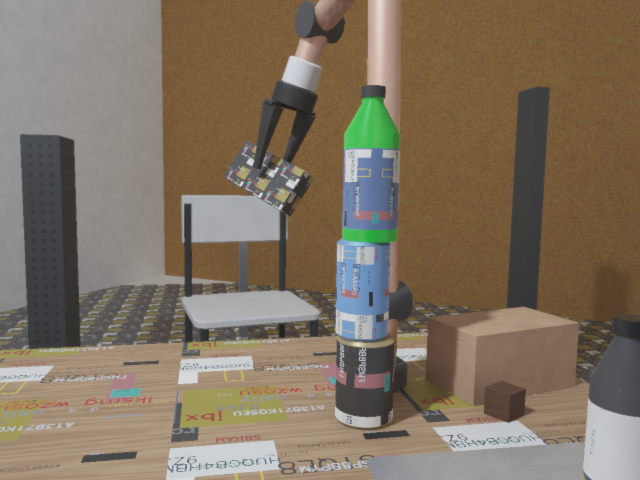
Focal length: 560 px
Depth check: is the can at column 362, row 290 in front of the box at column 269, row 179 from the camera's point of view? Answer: yes
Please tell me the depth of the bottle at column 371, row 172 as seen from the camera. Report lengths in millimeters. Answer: 656
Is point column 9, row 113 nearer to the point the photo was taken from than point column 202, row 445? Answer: no
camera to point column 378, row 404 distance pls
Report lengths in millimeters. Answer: 684
